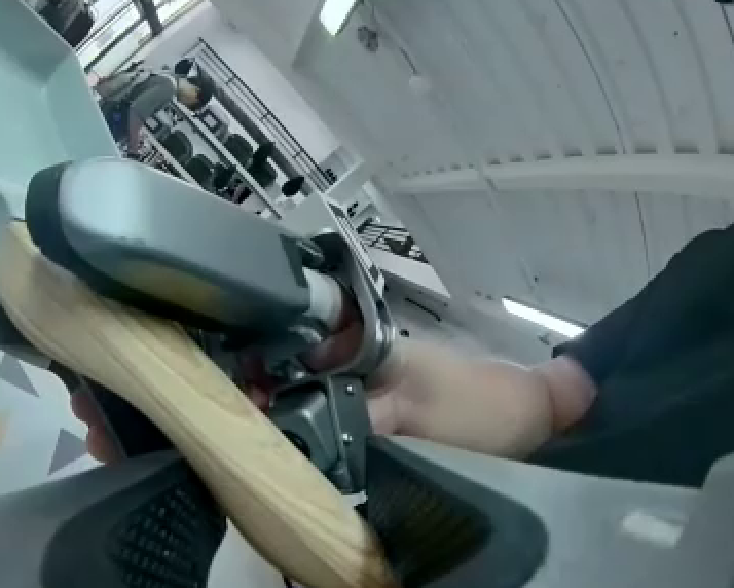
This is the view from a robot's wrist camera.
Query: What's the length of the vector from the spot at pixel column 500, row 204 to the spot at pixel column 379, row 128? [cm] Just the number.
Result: 149.7
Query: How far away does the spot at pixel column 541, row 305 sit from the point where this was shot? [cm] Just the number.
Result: 338.6
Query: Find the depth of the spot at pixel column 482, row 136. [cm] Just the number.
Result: 230.2
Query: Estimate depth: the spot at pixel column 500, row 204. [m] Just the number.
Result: 2.759
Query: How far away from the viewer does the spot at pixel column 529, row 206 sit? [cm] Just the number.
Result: 249.4
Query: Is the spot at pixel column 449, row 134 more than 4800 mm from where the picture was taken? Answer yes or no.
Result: No.
